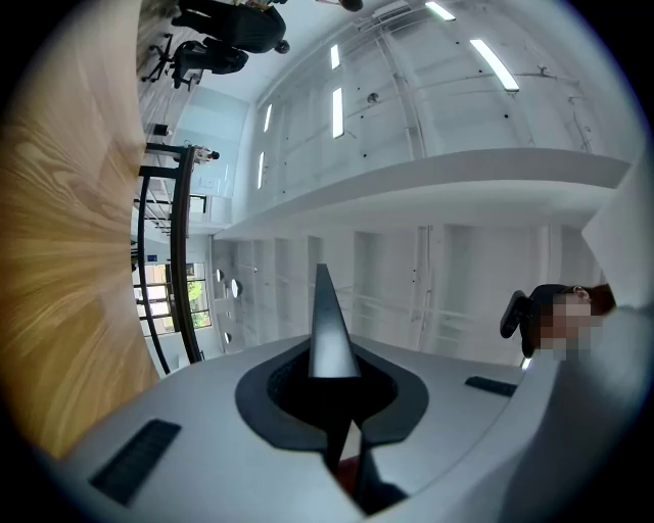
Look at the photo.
**Tell me if the spot at pixel x=369, y=232 is nearer to the camera than 2 meters. Return a boolean.**
False

**Of the two, the spot at pixel x=347, y=131 and the spot at pixel x=261, y=333, which is closest to the camera?**
spot at pixel x=347, y=131

**Please estimate how far the spot at pixel x=217, y=163 lies from the spot at pixel x=436, y=151. Use metres.**
6.51

